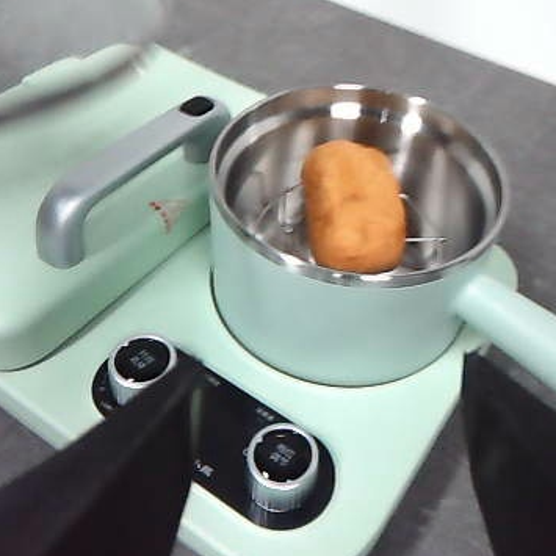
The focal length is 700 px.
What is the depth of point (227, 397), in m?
0.358
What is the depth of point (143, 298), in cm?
40.0
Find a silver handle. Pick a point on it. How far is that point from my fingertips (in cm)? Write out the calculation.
Where the fingertips would meet: at (336, 378), depth ≈ 12.3 cm
Silver handle: at (115, 184), depth ≈ 36.7 cm
Forward = object depth - fingertip depth = 36.7 - 12.3 = 24.4 cm
Right of the fingertips ≈ -11.3 cm
Down from the fingertips ≈ -4.3 cm
Total distance = sqrt(forward^2 + right^2 + down^2) = sqrt(24.4^2 + (-11.3)^2 + (-4.3)^2) = 27.2 cm
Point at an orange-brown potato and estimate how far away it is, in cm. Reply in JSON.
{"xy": [353, 205], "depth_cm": 35.7}
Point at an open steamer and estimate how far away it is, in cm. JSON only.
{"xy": [334, 306], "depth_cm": 33.3}
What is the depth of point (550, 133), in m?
0.666
